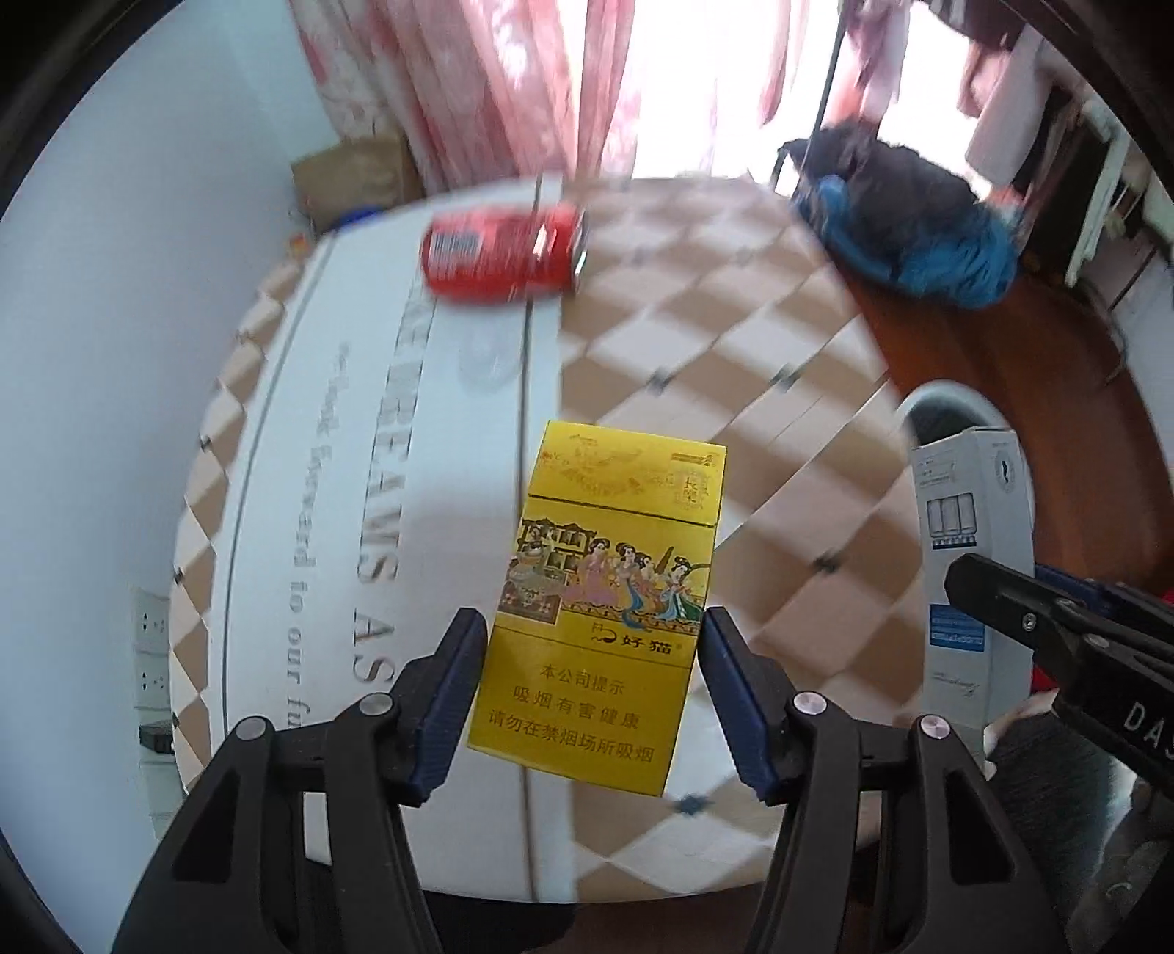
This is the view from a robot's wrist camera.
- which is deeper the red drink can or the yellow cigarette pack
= red drink can
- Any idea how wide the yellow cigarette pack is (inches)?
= 2.0
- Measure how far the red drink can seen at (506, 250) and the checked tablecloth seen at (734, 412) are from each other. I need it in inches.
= 7.6
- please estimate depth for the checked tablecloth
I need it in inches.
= 10.2
